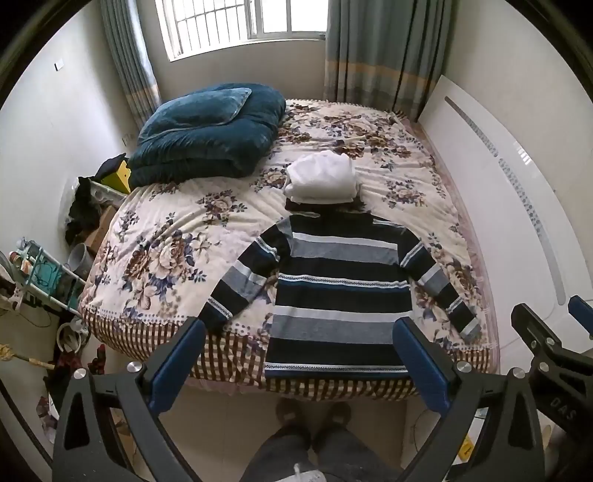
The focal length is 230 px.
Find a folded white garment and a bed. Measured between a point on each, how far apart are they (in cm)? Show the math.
Folded white garment: at (320, 178), depth ≈ 79.2 cm
Bed: at (155, 255), depth ≈ 77.0 cm
Offset across the image ≈ 71.1 cm
Depth offset = 79.2 − 77.0 = 2.2 cm
Distance = √(offset across the image² + depth offset²) = √(71.1² + 2.2²) = 71.1 cm
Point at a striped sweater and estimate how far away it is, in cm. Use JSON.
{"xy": [339, 297], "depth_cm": 69.4}
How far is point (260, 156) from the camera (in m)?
0.98
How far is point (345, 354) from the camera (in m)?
0.60
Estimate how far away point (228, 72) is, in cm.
141.2
